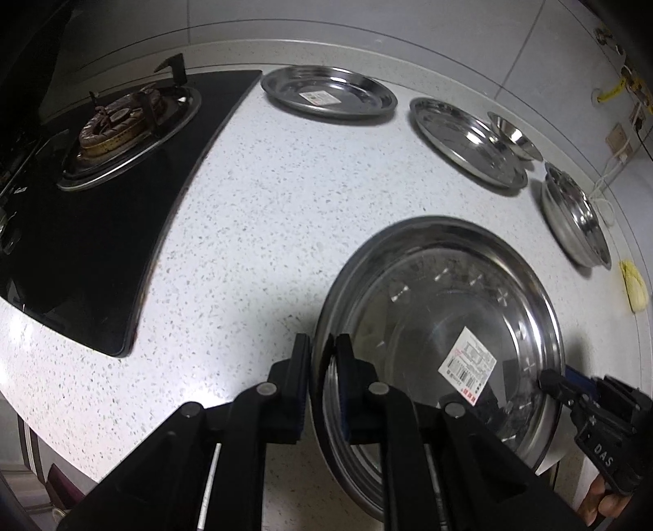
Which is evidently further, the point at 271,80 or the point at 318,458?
the point at 271,80

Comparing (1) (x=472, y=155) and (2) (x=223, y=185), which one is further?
(1) (x=472, y=155)

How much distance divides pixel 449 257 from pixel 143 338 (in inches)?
8.08

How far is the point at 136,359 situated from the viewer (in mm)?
108

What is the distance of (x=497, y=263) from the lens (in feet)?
0.51

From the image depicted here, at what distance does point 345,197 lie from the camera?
0.18m

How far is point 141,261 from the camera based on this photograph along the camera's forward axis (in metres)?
0.13

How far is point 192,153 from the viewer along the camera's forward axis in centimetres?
17.6

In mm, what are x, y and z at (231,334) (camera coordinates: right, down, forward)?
(-49, 32, 125)

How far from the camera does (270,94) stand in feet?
0.71

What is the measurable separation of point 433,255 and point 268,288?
0.11 m

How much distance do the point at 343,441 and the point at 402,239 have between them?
0.12m

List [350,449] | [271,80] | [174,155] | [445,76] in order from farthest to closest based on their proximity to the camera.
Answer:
[445,76] → [271,80] → [174,155] → [350,449]

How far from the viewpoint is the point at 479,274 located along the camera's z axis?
157 mm

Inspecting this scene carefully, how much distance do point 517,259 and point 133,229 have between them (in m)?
0.28

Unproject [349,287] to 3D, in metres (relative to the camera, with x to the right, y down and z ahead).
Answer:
(0.014, 0.007, 0.134)

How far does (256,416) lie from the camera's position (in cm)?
6.5

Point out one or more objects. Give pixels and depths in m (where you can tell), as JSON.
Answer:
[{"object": "stickered plate", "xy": [327, 92], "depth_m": 0.267}, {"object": "plain plate", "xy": [465, 147], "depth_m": 0.262}, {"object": "large steel plate", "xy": [441, 327], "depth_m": 0.143}, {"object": "large bowl", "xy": [576, 217]}, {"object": "yellow cloth", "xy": [635, 286]}, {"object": "small bowl", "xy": [514, 133], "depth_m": 0.304}]
